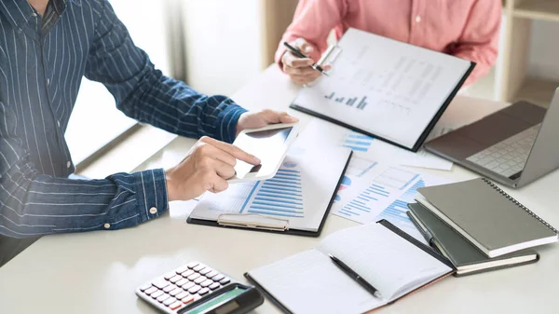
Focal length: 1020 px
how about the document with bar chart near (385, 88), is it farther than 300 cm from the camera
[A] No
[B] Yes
A
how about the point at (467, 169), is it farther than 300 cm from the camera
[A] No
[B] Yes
A
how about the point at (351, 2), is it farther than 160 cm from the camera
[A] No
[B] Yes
B
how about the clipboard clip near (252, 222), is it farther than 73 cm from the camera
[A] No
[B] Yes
B
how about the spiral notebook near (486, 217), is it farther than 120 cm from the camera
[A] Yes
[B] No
A
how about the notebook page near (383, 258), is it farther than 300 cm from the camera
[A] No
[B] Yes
A
